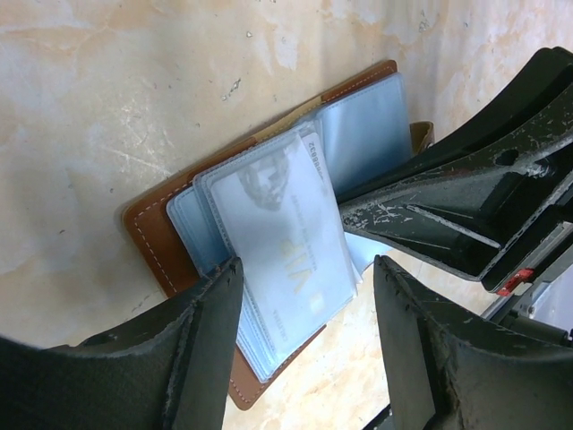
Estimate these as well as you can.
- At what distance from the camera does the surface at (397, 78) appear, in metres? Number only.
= 0.195
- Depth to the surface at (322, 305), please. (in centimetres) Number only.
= 18.2
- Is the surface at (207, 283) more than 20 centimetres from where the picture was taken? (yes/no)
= no
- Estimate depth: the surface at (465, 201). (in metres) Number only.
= 0.173
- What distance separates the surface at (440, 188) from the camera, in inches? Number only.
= 6.5
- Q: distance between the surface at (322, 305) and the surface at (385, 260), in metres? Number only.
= 0.056
